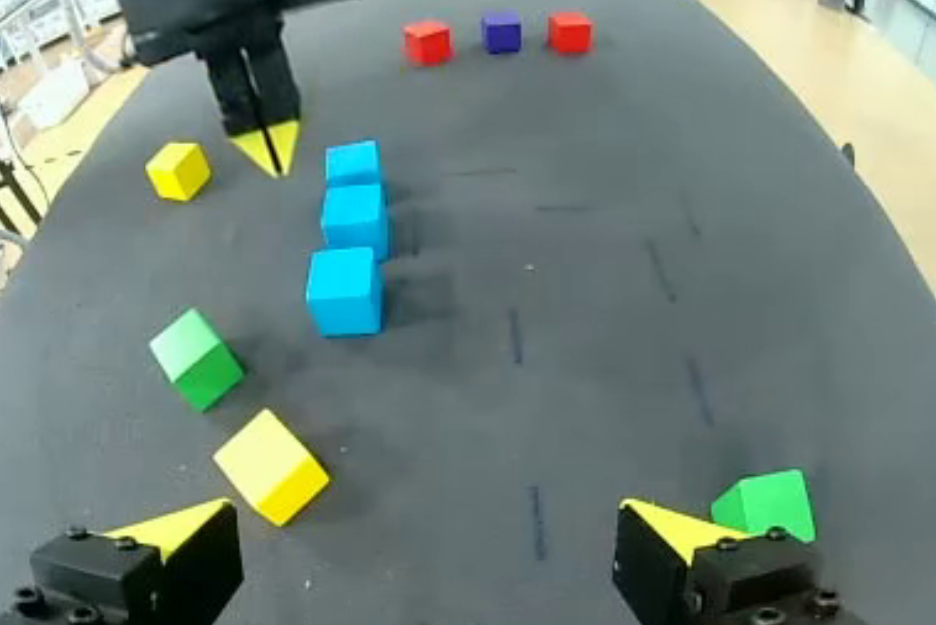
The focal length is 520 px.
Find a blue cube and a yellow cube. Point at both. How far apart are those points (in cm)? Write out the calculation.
Blue cube: pixel (344, 292), depth ≈ 22.9 cm
Yellow cube: pixel (267, 465), depth ≈ 18.3 cm
Gap in the image plane ≈ 7.0 cm
Depth gap = 22.9 - 18.3 = 4.6 cm
Straight-line distance = sqrt(gap in the image plane^2 + depth gap^2) = sqrt(7.0^2 + 4.6^2) = 8.4 cm
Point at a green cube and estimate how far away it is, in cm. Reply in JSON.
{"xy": [196, 361], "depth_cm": 21.3}
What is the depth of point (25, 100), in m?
2.09
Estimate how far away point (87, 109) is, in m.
2.19
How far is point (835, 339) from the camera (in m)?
0.23
